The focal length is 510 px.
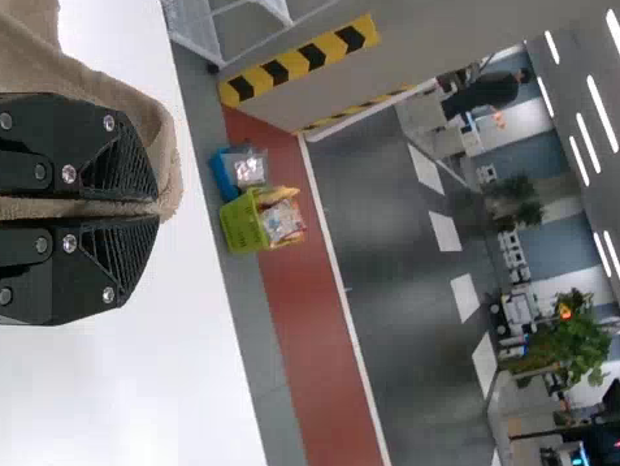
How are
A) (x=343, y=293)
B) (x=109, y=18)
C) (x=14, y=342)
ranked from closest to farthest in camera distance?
(x=14, y=342)
(x=109, y=18)
(x=343, y=293)

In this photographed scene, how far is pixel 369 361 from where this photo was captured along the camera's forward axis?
10.607 ft

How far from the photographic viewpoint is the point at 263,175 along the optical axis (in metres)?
2.28

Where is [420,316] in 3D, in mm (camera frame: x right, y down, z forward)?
(1000, 757, 4644)

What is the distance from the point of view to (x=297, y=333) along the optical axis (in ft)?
8.13

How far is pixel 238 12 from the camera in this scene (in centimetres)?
236.6

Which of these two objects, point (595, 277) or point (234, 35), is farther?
point (595, 277)

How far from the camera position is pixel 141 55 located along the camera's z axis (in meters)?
0.57

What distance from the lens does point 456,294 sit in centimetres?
654.3

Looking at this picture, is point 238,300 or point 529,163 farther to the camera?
point 529,163

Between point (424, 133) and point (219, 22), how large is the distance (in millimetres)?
5571

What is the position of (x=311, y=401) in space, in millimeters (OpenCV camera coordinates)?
(7, 777, 2406)

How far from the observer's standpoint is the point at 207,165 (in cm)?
217.5

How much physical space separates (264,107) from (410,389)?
92.68 inches

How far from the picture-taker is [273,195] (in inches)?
82.53

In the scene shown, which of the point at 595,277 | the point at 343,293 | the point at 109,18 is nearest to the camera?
the point at 109,18

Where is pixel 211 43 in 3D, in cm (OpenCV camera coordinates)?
(-45.8, -88.1, 235.0)

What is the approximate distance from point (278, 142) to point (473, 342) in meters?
4.82

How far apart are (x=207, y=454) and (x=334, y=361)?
2.33 metres

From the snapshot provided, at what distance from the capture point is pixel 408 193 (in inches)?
226.32

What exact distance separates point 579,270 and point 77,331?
43.262 ft

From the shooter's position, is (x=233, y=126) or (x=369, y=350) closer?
(x=233, y=126)

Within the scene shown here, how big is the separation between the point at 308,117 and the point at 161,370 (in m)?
2.57
